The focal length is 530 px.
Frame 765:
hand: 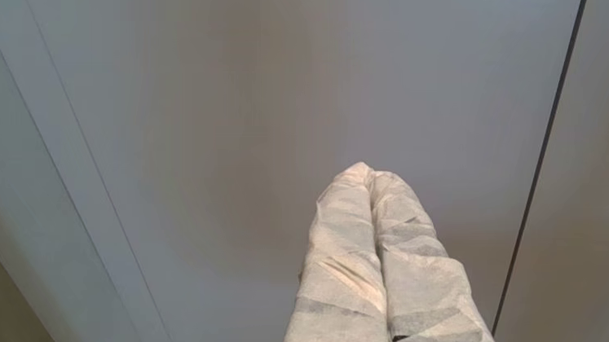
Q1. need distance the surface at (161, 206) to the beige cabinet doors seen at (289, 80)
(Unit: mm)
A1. 212

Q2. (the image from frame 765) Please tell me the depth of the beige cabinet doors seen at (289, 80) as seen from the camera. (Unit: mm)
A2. 460

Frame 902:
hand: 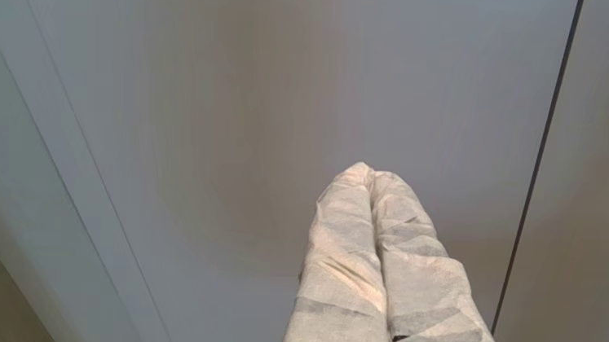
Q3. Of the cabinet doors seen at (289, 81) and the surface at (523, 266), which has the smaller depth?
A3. cabinet doors seen at (289, 81)

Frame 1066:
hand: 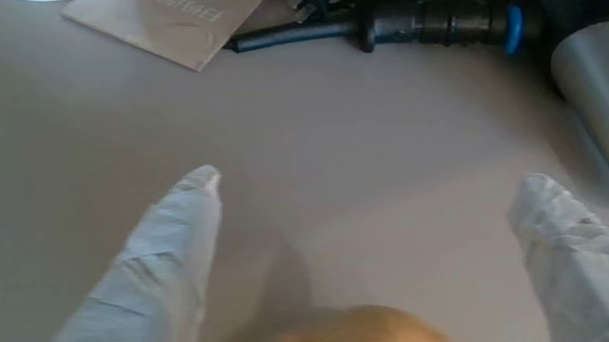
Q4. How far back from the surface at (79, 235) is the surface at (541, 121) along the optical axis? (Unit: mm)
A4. 74

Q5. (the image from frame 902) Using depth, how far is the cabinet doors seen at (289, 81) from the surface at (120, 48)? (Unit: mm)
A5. 150

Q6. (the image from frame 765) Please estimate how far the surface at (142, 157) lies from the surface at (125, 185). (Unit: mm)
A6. 46

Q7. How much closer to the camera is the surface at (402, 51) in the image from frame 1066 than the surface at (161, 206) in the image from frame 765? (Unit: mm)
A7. 188

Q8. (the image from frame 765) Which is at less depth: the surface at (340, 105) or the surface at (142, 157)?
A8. surface at (340, 105)

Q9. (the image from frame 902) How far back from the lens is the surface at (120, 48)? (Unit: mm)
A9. 473

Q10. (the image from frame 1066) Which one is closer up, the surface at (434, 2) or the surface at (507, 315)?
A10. surface at (507, 315)

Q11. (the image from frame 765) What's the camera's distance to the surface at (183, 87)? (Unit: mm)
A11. 482

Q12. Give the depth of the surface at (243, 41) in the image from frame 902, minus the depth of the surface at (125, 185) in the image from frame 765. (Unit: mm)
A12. -114

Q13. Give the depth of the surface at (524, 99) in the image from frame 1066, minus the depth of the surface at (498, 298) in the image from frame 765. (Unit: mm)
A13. -213

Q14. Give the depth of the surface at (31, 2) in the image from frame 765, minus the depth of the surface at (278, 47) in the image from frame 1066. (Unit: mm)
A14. 77

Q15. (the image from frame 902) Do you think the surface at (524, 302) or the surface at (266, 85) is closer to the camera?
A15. surface at (266, 85)

